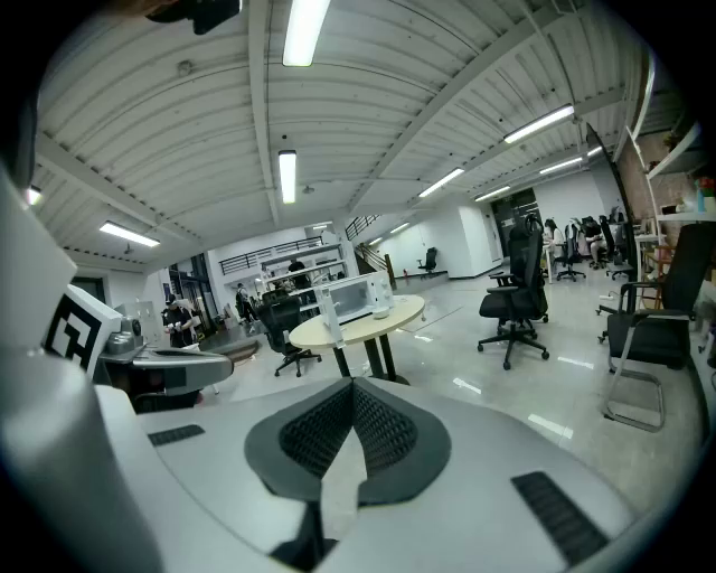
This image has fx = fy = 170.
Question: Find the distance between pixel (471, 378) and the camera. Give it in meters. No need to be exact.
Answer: 1.17 meters.

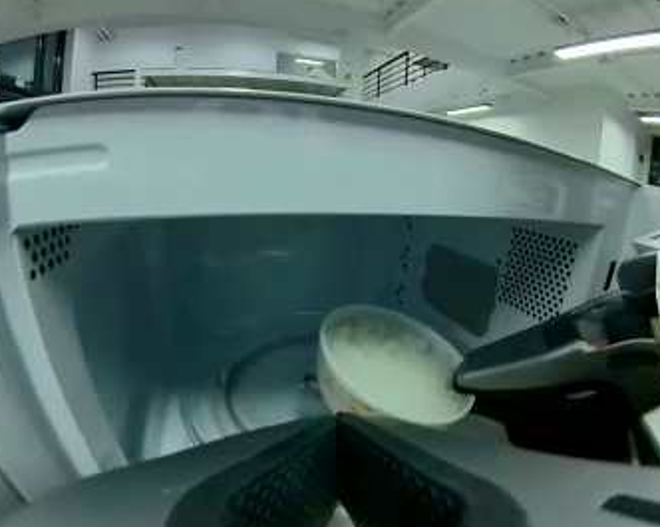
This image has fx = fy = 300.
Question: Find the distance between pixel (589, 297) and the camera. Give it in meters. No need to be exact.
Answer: 0.17 meters.

